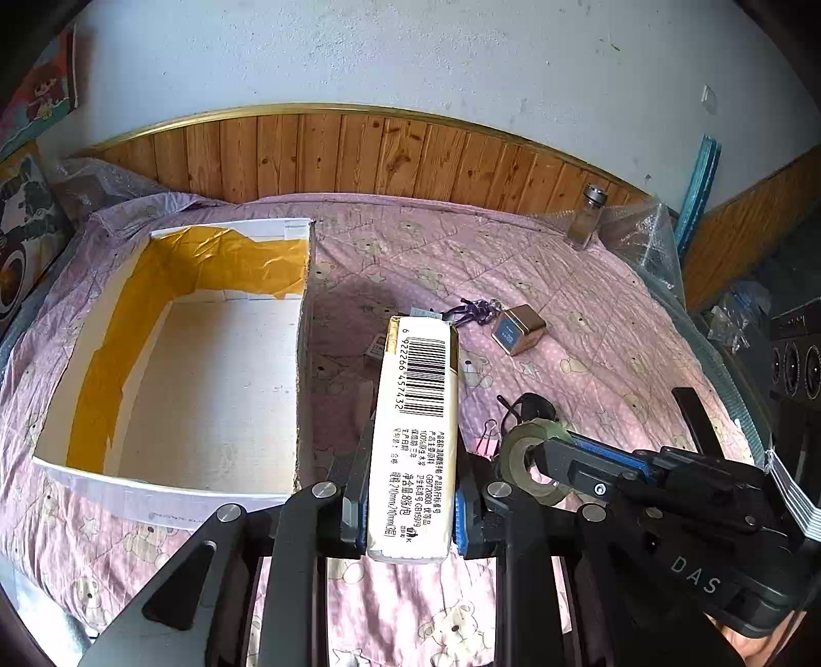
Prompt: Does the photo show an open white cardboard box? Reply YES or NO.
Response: YES

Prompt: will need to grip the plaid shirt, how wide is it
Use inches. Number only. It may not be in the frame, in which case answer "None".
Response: None

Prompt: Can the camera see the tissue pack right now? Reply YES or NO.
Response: YES

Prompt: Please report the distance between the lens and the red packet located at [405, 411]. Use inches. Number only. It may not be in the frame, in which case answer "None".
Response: None

